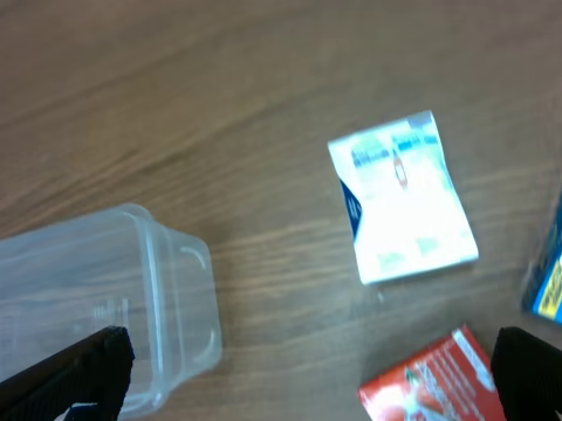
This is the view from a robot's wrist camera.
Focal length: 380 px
Prompt: Looking at this photo, what's the depth of pixel (297, 19) (cm)? Just the number.
Response: 36.9

Prompt: Now find how far pixel (121, 394) is from pixel (492, 68). I need it in cm. Just the number.
Response: 33.5

Prompt: From this vantage point, how far off is pixel (15, 255) (cm)? Just the number.
Response: 31.3

Prompt: What distance is there between pixel (297, 19) and pixel (201, 227) (cm)? Just the number.
Response: 22.2

Prompt: Guess how far pixel (12, 20) is from the lens. I need it in cm. Just the number.
Response: 51.0

